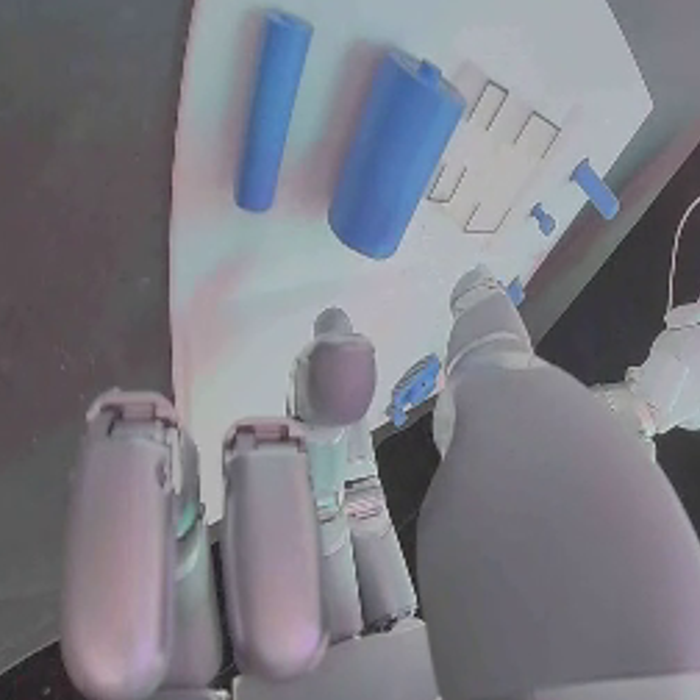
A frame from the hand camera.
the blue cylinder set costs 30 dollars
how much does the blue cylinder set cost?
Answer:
30 dollars
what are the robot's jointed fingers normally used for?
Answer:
gripping and handling things
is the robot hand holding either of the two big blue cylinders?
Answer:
no, it isn't holding either of them.
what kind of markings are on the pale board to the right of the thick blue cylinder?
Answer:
dark thin bracket-like outlines
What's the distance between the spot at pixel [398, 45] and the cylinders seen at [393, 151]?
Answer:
1.3in.
